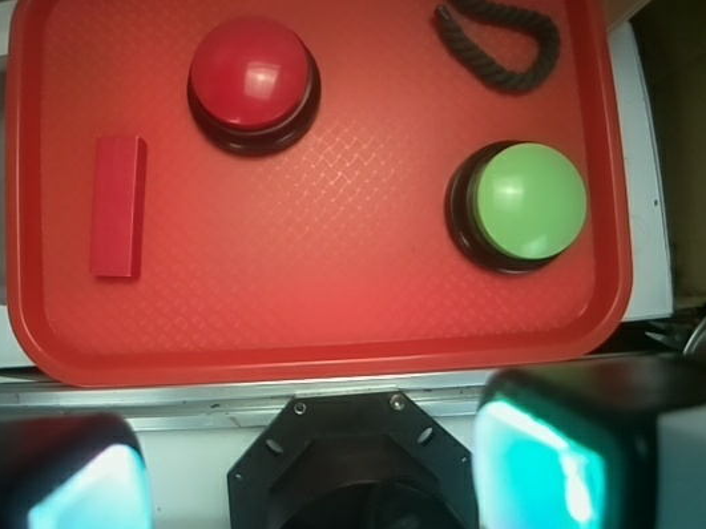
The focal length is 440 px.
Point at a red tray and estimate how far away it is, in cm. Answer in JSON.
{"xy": [310, 262], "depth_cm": 28.9}
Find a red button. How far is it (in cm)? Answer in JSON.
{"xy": [250, 75], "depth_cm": 25.2}
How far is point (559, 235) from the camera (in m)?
0.254
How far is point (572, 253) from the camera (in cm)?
29.4
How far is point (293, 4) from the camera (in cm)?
29.6
